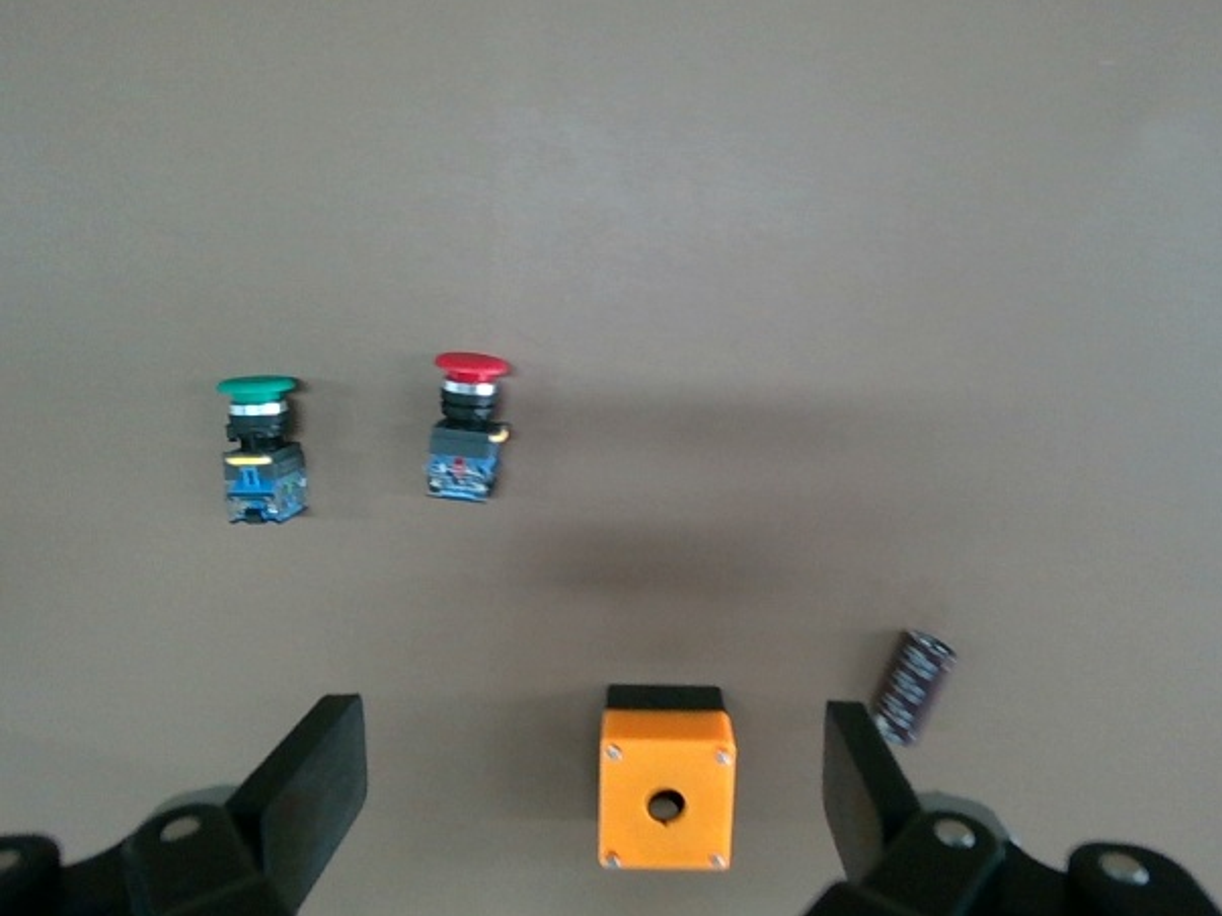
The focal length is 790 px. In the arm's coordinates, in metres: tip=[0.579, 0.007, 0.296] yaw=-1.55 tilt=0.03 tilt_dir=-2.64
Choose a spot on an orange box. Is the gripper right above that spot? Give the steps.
Orange box: pixel (669, 754)
Where the gripper would land: (622, 465)
Gap right in the picture ≈ 0.024 m
Gap up in the picture ≈ -0.149 m
Picture right, in the arm's axes = (cos(yaw), sin(yaw)) = (cos(-1.55), sin(-1.55)) = (0.021, -1.000)
Picture up, in the arm's axes = (-sin(yaw), cos(yaw)) = (1.000, 0.021)
Move = gap right * picture right + gap up * picture up = 0.024 * (0.021, -1.000) + (-0.149) * (1.000, 0.021) = (-0.148, -0.027) m
Target = tip + move = (0.579, 0.007) + (-0.148, -0.027) = (0.431, -0.020) m
Distance to move = sqrt((-0.148)^2 + (-0.027)^2) = 0.150 m
Lined up (within 0.02 m)? 0.150 >= 0.02, so no
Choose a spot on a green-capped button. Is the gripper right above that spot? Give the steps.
Green-capped button: pixel (258, 390)
Where the gripper would land: (622, 465)
Gap right in the picture ≈ -0.191 m
Gap up in the picture ≈ 0.049 m
Picture right, in the arm's axes = (cos(yaw), sin(yaw)) = (cos(-1.55), sin(-1.55)) = (0.021, -1.000)
Picture up, in the arm's axes = (-sin(yaw), cos(yaw)) = (1.000, 0.021)
Move = gap right * picture right + gap up * picture up = -0.191 * (0.021, -1.000) + 0.049 * (1.000, 0.021) = (0.045, 0.192) m
Target = tip + move = (0.579, 0.007) + (0.045, 0.192) = (0.624, 0.199) m
Distance to move = sqrt(0.045^2 + 0.192^2) = 0.197 m
Lined up (within 0.02 m)? 0.197 >= 0.02, so no
